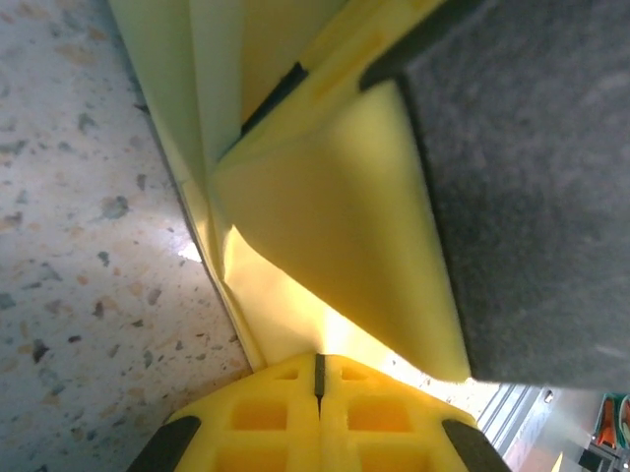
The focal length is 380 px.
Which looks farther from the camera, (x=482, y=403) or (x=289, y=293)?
(x=482, y=403)

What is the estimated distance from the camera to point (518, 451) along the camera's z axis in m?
0.28

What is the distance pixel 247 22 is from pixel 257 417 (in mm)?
68

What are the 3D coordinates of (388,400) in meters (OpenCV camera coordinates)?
(0.013, 0.030, 0.069)

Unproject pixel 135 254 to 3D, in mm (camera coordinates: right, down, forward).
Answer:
(-28, 3, 60)

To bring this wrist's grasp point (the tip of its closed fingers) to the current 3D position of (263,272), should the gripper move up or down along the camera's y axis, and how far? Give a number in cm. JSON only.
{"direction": "up", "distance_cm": 2.7}

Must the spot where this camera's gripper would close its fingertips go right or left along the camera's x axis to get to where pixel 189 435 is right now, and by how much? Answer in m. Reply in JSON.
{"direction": "left", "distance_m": 0.020}

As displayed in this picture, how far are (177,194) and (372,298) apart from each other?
0.04 meters

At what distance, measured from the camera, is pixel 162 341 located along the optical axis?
0.07m

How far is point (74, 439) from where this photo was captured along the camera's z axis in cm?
6.1

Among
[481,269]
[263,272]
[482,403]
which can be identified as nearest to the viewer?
[481,269]

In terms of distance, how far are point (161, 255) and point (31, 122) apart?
0.03 metres

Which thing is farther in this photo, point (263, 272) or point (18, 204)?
point (263, 272)

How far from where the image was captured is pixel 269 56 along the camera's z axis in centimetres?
6.5

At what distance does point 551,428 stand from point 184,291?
0.42 meters

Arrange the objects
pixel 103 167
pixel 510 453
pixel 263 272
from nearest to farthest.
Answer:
pixel 103 167 < pixel 263 272 < pixel 510 453

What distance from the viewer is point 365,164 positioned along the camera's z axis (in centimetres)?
2.7

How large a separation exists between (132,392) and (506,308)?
0.06 metres

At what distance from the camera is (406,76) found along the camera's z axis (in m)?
0.02

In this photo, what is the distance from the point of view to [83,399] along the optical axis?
0.06 meters

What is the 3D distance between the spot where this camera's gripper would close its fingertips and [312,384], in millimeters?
20

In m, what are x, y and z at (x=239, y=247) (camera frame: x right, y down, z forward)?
(-0.014, 0.002, 0.070)

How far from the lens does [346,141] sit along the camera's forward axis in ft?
0.09

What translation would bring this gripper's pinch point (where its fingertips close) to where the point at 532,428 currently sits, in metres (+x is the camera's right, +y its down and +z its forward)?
(0.168, 0.116, 0.202)

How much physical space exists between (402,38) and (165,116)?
0.04m

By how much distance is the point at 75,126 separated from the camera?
50 millimetres
